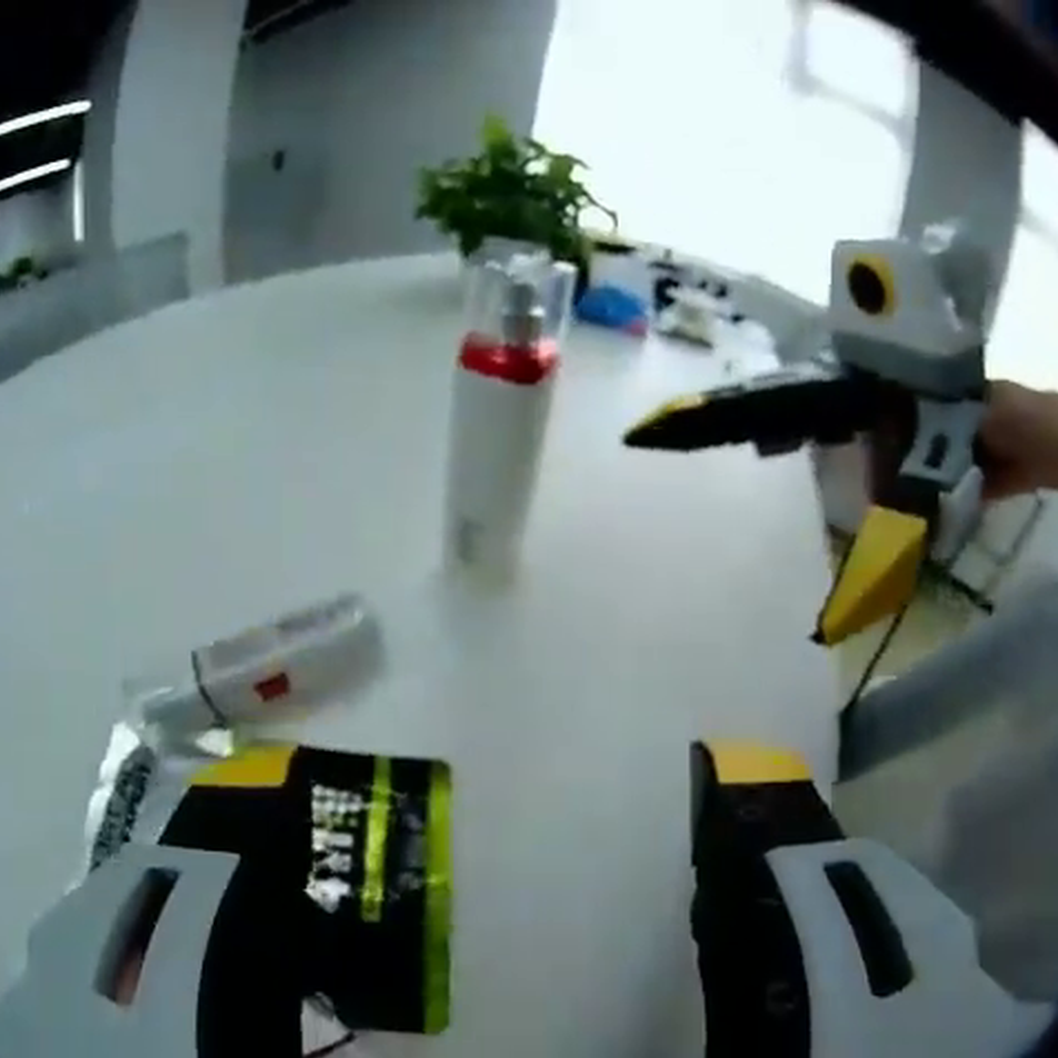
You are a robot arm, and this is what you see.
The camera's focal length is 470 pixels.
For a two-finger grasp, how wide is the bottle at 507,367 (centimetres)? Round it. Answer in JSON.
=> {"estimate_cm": 4}
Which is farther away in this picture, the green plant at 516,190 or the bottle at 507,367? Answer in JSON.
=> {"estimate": "green plant"}
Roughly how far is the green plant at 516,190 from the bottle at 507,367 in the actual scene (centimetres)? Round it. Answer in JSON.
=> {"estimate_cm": 75}
